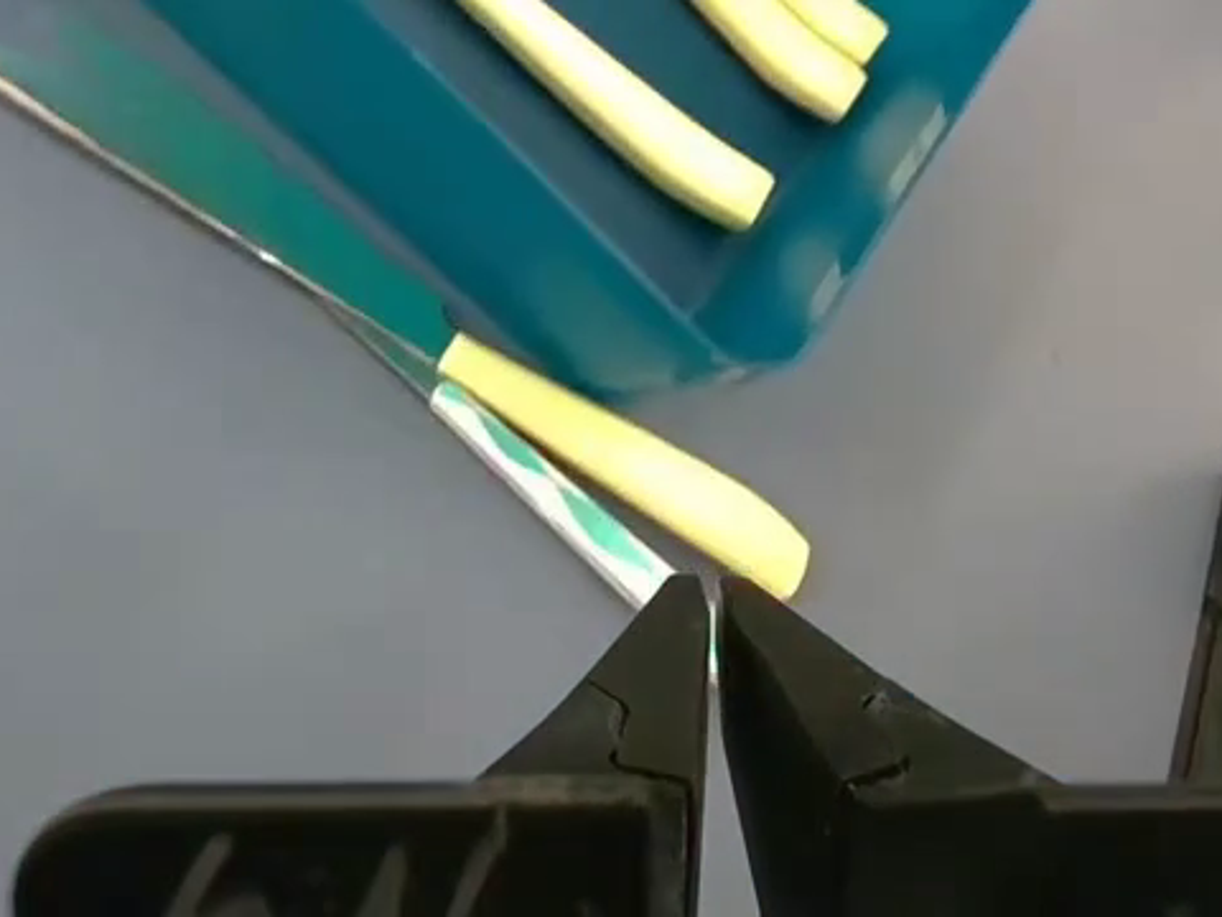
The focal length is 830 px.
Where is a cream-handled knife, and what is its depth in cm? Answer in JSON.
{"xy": [105, 98], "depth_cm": 16.7}
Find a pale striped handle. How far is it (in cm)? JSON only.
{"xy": [625, 561], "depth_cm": 20.1}
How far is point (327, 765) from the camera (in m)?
0.170
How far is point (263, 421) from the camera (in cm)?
17.4
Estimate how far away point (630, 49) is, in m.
0.229
